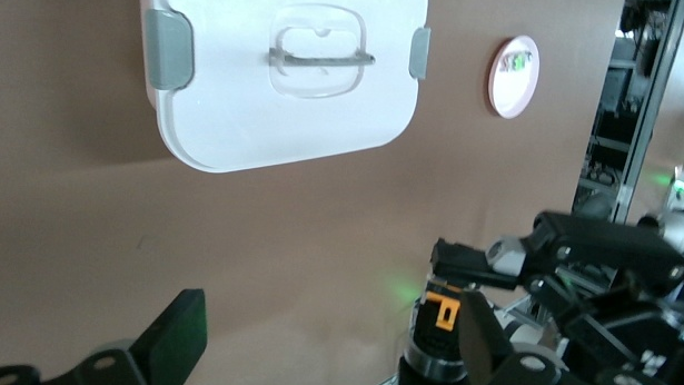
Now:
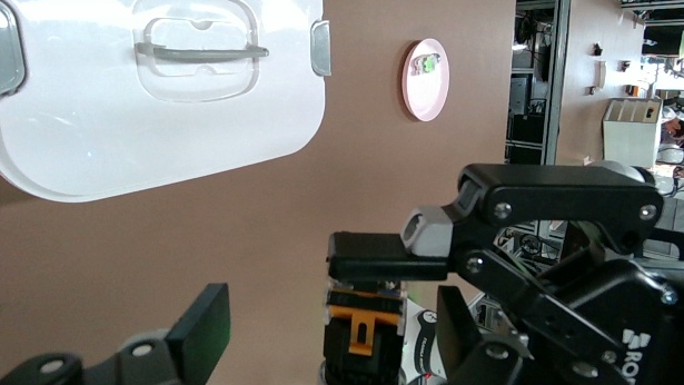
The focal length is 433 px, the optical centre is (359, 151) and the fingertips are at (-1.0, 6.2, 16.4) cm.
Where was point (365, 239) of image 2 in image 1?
[460, 252]
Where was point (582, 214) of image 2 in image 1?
[625, 263]
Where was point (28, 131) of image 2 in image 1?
[189, 116]
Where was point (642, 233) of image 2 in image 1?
[669, 286]
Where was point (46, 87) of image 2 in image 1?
[204, 83]
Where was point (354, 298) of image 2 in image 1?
[445, 289]
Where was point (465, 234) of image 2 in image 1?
[533, 262]
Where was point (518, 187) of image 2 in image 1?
[579, 239]
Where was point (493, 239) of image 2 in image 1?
[554, 269]
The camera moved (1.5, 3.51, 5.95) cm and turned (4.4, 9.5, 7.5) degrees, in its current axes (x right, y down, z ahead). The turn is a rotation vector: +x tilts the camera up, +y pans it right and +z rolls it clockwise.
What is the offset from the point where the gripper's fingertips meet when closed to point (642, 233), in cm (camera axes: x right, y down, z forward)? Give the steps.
Match in image 1: (669, 286)
Lens distortion: small
Without the rotation = (669, 286) rotated by (-4.4, -9.5, -7.5) degrees = (592, 274)
Shift in x = 592 − 642 = -50 px
Pixels from centre = 592 − 359 = 233 px
Depth = (focal length × move right − pixels from centre × move ahead) / shift = (433 × 1.5 − 233 × 5.95) / (-50) = (649.5 − 1386.35) / (-50) = -736.85 / (-50) = 14.7 cm
Right of the camera = (x − centre x) × depth / focal length = (642 − 359) × 14.7 / 433 = 9.6 cm
Down from the camera = (y − centre y) × depth / focal length = (233 − 151) × 14.7 / 433 = 2.8 cm
From the fingertips = (right, down, depth) − fingertips = (9.6, 2.8, 14.7) − (-1.0, 6.2, 16.4) = (10.6, -3.4, -1.7) cm
If I closed now, would that point be between the fingertips? no
